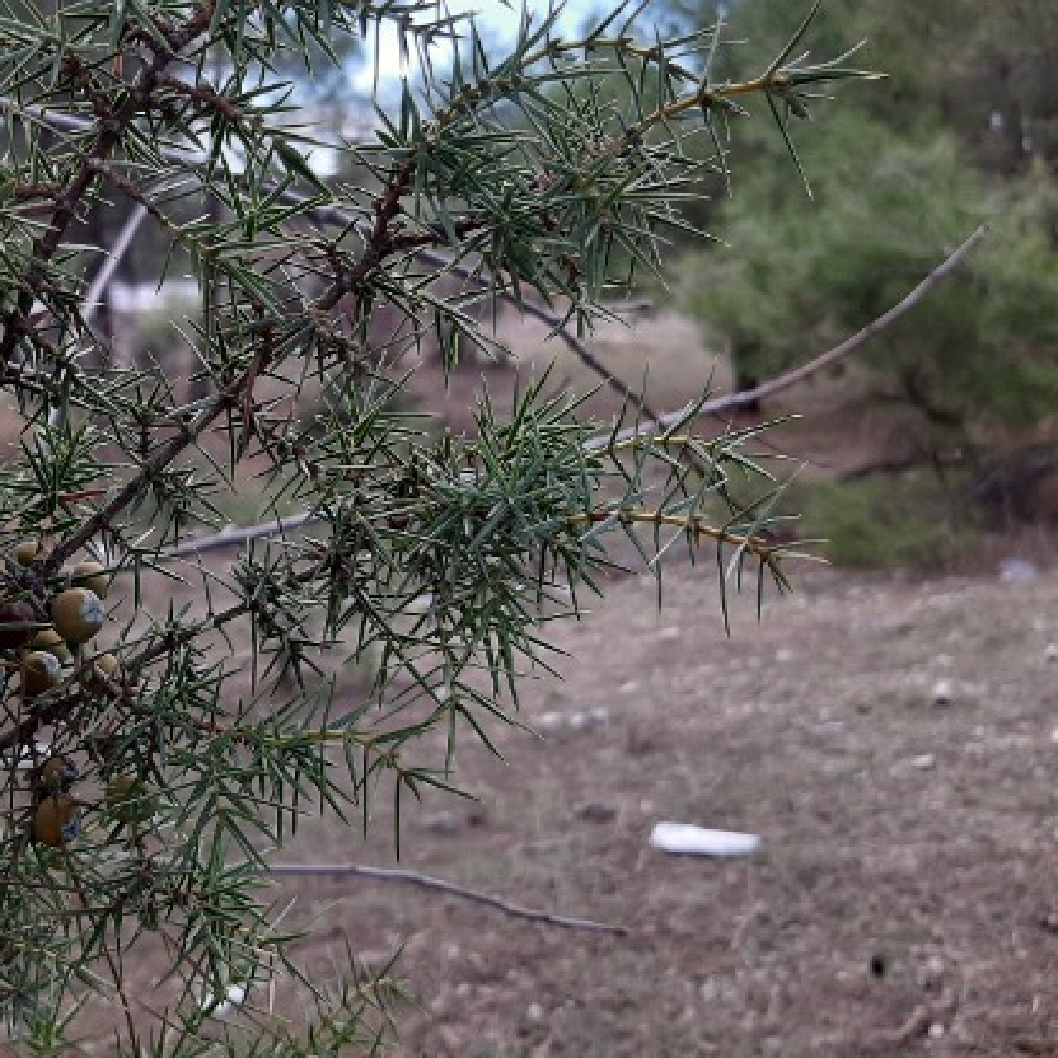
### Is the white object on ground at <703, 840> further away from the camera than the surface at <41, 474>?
yes

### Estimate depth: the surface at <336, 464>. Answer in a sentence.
By my estimate, the surface at <336, 464> is 2.04 meters from the camera.

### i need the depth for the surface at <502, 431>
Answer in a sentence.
In camera coordinates, the surface at <502, 431> has a depth of 2.04 meters.

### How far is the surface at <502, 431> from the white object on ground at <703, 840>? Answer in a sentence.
From the surface at <502, 431> to the white object on ground at <703, 840> it is 2.80 meters.

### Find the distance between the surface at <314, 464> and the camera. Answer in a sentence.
The camera is separated from the surface at <314, 464> by 2.03 meters.

